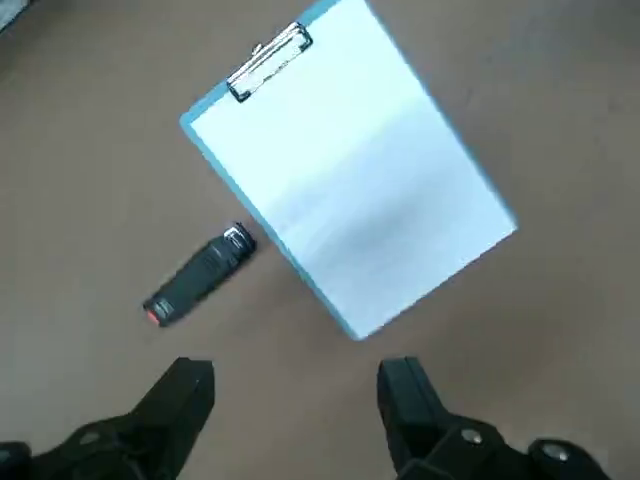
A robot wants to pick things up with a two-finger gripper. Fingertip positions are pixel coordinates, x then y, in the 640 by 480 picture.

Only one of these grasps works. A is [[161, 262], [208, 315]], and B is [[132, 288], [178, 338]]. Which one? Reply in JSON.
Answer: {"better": "A", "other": "off_balance"}

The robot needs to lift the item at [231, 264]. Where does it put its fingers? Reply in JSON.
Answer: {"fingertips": [[177, 258], [214, 300]]}

